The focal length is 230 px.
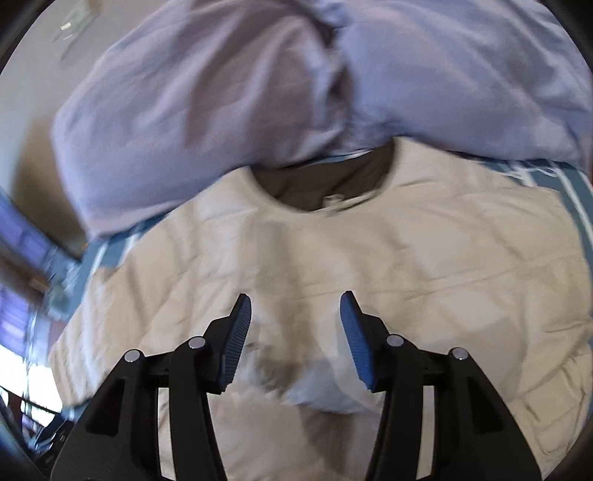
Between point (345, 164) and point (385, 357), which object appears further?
point (345, 164)

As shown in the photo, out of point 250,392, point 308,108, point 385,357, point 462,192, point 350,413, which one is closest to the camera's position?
point 385,357

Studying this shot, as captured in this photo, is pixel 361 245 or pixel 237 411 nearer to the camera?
pixel 237 411

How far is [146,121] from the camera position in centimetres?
21.9

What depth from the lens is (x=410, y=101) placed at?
20.0 centimetres

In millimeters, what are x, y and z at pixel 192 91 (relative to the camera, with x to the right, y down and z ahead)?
(-119, -173, 202)

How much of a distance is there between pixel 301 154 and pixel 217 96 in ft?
0.443

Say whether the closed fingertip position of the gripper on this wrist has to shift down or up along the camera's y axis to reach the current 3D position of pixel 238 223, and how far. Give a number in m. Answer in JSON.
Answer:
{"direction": "up", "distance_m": 0.056}

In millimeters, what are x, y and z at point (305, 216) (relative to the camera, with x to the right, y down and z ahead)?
(10, -26, 239)

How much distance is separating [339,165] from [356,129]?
0.068 meters

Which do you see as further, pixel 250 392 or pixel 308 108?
pixel 308 108

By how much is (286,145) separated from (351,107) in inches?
3.99

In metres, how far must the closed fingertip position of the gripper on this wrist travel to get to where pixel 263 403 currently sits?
0.091

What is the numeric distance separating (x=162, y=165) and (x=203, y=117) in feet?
0.297

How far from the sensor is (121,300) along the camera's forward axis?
0.223 metres

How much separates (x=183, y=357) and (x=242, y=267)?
15.5 cm

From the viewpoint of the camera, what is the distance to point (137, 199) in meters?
0.306

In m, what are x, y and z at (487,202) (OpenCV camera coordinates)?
(0.207, -0.041, 0.179)

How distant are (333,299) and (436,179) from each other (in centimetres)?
17.0

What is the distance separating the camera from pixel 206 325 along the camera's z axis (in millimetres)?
196

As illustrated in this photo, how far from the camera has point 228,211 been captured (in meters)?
0.258

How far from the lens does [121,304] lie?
0.221m

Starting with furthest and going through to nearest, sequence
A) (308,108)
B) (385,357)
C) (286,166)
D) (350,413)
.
(286,166)
(308,108)
(350,413)
(385,357)

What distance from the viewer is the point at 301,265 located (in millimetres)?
209

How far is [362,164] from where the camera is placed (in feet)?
0.811

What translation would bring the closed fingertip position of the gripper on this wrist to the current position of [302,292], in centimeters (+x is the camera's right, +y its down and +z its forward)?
(0.4, 0.7, 6.1)

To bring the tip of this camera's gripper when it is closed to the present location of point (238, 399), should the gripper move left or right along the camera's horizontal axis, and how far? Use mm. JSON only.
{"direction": "left", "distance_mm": 46}
